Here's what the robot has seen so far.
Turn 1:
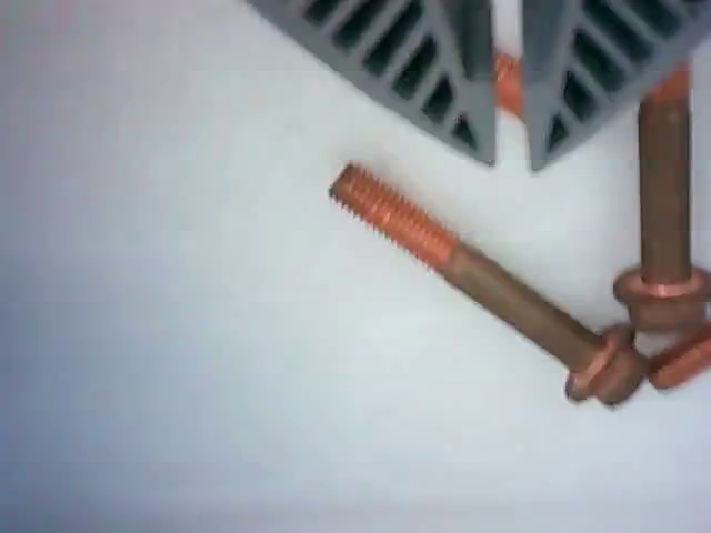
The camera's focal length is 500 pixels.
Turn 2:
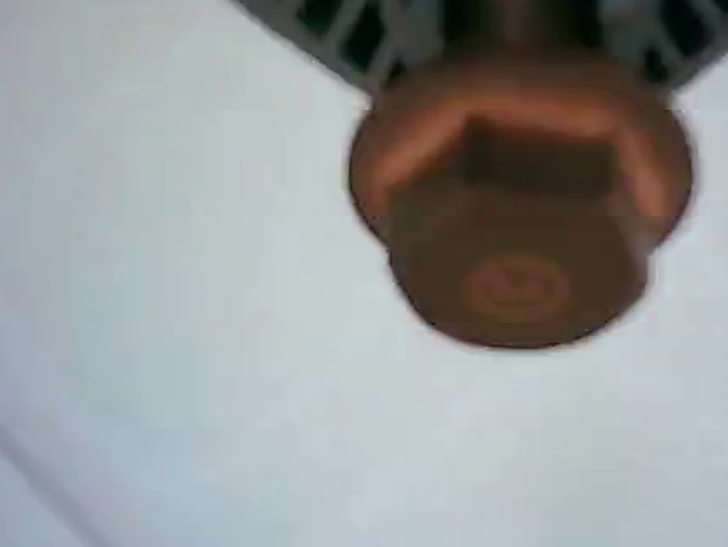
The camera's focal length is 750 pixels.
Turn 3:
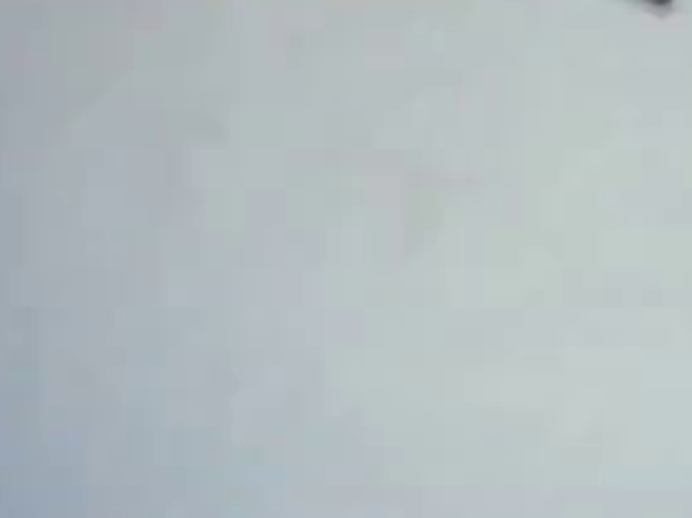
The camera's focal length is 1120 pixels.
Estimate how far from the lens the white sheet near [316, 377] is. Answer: 186 millimeters
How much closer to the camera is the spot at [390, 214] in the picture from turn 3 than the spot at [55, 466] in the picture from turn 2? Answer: 32 millimeters
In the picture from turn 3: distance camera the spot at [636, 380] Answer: 179 millimeters
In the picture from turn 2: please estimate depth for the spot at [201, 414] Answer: 229 millimeters
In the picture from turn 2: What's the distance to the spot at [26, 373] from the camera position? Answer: 220 millimeters
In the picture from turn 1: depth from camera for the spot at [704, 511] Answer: 180 millimeters
